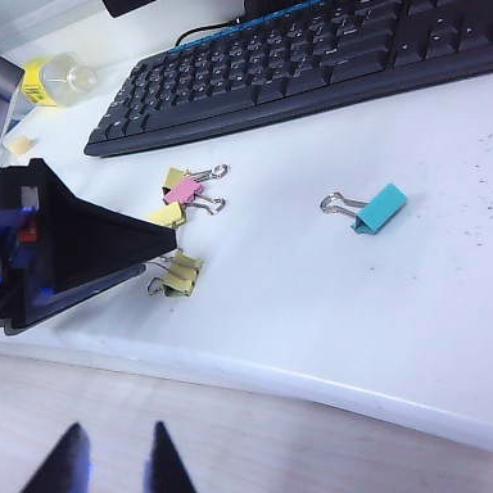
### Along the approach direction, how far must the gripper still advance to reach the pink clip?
11.3 inches

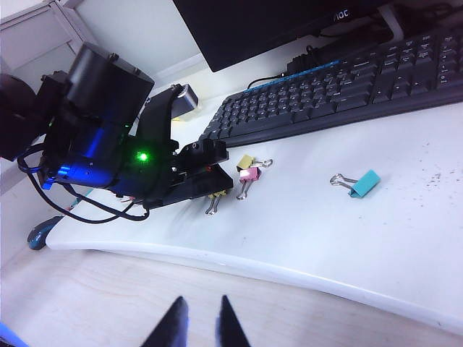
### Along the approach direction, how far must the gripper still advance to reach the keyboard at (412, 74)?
12.3 inches

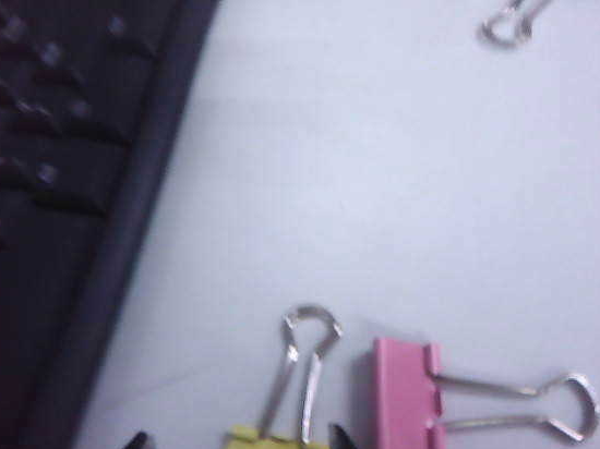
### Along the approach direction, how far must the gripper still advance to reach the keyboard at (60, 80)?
3.5 inches

